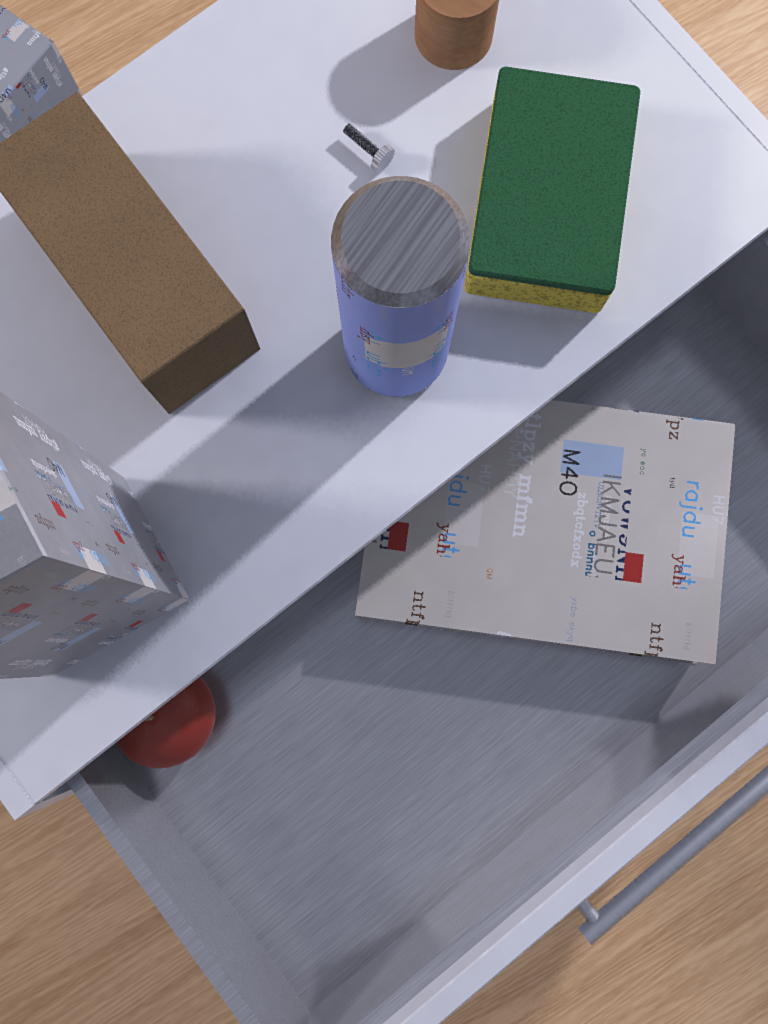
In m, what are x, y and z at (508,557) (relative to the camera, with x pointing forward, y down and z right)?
(0.561, 0.027, 0.073)

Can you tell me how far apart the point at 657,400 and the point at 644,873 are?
11.16 inches

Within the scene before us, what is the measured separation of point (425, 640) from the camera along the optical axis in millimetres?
588

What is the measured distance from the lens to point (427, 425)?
0.488 meters

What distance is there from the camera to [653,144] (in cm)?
51.1

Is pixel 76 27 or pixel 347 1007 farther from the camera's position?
pixel 76 27

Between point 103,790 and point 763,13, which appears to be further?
point 763,13

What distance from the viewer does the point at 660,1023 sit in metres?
0.793

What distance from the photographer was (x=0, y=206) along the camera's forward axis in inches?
19.93

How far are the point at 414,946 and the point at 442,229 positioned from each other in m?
0.379

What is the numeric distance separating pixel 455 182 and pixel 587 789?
0.348 metres

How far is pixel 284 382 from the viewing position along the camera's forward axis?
0.492 metres

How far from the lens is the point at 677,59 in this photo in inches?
20.43

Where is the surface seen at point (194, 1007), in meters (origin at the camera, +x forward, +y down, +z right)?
(0.795, 0.410, -0.157)

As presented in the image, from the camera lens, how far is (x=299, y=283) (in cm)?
50.0

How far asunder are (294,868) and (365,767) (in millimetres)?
72

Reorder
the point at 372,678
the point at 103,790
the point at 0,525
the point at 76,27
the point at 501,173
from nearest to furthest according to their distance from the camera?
1. the point at 0,525
2. the point at 501,173
3. the point at 103,790
4. the point at 372,678
5. the point at 76,27
